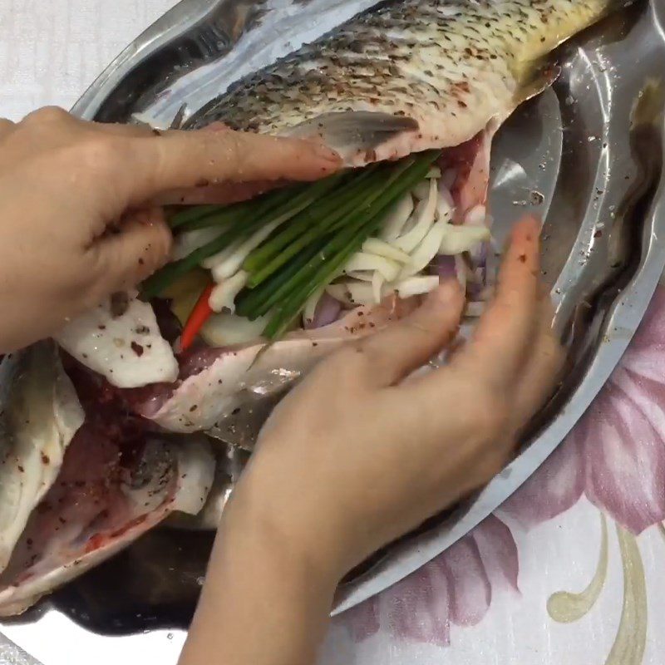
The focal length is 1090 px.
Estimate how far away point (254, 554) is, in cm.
41.6
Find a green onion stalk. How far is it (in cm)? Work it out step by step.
Pixel: (297, 235)
Opposite edges: (145, 298), (439, 153)
Size in the image = √((439 - 145)² + (298 - 153)²) = 328 px
Physical size ≈ 14.5 cm
Distance from the camera = focal length × physical size / size in the image = 1090 × 14.5 / 328 = 48.2 cm
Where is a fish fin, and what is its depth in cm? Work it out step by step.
Pixel: (355, 130)
Opposite edges: (285, 132), (416, 127)
Size in the image = √((416 - 285)² + (132 - 127)²) = 131 px
Physical size ≈ 5.8 cm
Distance from the camera = focal length × physical size / size in the image = 1090 × 5.8 / 131 = 48.3 cm
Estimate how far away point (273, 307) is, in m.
0.490
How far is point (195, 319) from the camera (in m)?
0.482
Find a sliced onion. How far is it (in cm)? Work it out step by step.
Pixel: (420, 221)
Opposite edges: (405, 251), (435, 180)
Size in the image = √((435 - 405)² + (251 - 180)²) = 77 px
Physical size ≈ 3.6 cm
Distance from the camera = focal length × physical size / size in the image = 1090 × 3.6 / 77 = 51.0 cm
